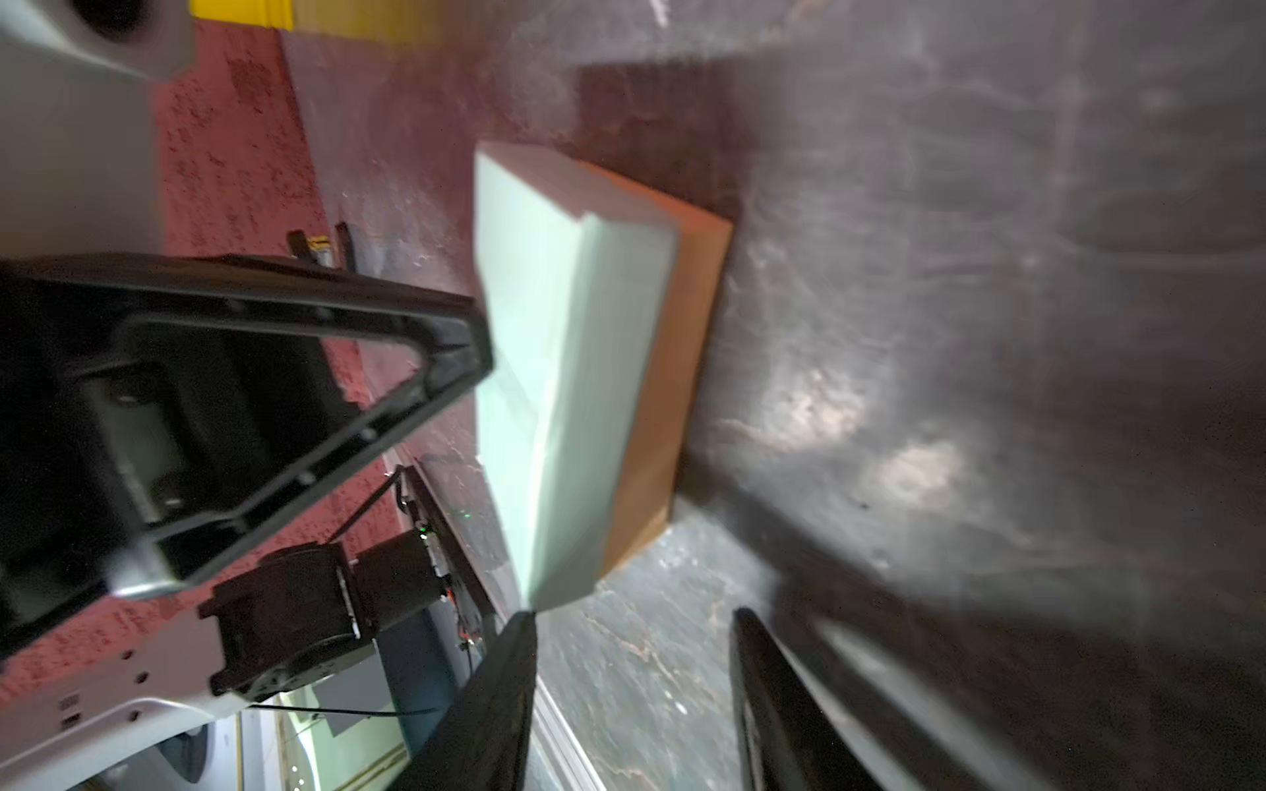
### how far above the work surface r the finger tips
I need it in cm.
The tool tip's height over the work surface is 2.6 cm.

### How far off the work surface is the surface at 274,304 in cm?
The surface at 274,304 is 6.7 cm above the work surface.

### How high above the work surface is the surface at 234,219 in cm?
Measured up from the work surface, the surface at 234,219 is at 8.0 cm.

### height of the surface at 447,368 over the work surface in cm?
Relative to the work surface, the height of the surface at 447,368 is 4.0 cm.

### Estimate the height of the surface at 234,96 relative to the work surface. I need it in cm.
Relative to the work surface, the height of the surface at 234,96 is 4.9 cm.

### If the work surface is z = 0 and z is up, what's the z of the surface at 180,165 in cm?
Relative to the work surface, the height of the surface at 180,165 is 10.7 cm.

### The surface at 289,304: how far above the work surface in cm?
Measured up from the work surface, the surface at 289,304 is at 6.4 cm.

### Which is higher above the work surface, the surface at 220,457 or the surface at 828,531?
Of the surface at 220,457 and the surface at 828,531, the surface at 220,457 is higher.

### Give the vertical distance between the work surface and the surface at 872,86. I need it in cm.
Measured up from the work surface, the surface at 872,86 is at 0.0 cm.

